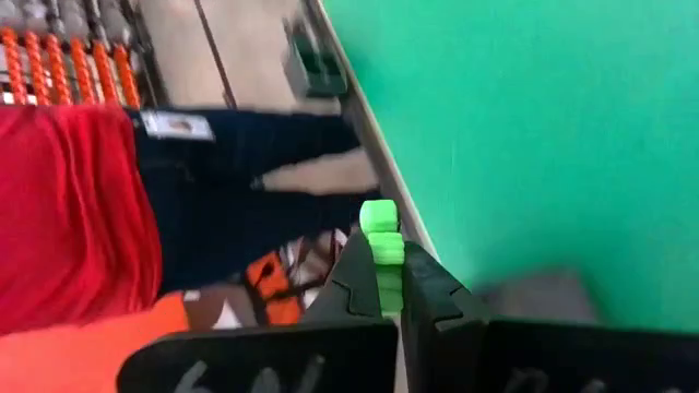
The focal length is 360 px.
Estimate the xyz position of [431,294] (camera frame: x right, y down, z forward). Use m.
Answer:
(0.016, 0.019, 0.071)

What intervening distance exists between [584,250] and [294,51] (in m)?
0.269

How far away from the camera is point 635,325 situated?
7.65 inches

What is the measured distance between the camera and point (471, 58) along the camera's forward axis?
0.799 ft

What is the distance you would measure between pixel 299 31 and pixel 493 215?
235 mm

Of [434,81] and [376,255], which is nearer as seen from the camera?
[376,255]

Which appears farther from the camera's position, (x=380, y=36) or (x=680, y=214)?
(x=380, y=36)

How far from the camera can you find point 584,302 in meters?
0.210

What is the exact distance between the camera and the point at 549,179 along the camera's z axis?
0.712 feet

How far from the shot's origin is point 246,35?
183.1 centimetres

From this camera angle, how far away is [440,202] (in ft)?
0.899

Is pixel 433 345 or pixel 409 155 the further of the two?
pixel 409 155

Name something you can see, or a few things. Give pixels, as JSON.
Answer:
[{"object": "green trinket", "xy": [380, 231]}]

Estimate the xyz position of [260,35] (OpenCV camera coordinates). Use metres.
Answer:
(-0.454, -0.792, 1.732)

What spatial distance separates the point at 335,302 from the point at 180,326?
1361mm

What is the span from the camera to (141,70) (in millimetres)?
2981

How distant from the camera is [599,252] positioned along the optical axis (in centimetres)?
20.2
